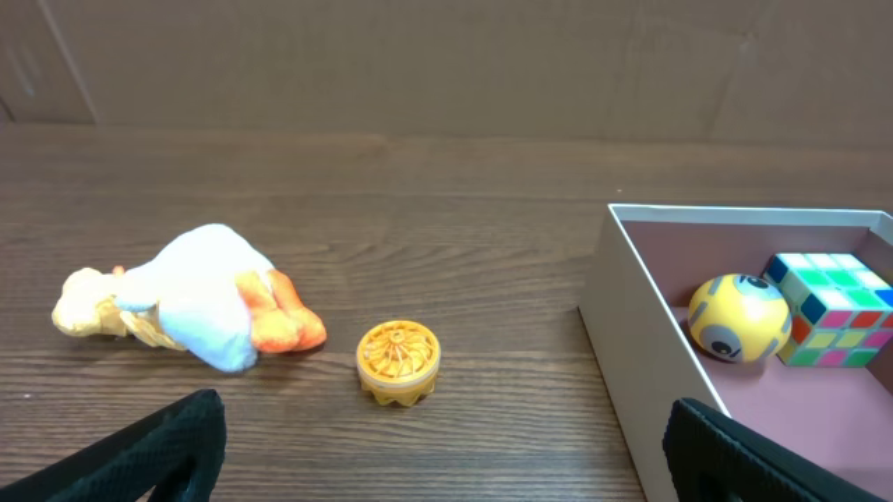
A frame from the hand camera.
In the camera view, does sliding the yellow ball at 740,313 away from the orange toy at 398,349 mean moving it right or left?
right
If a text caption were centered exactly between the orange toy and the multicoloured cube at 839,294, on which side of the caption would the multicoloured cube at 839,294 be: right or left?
right
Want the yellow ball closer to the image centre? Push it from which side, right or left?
right
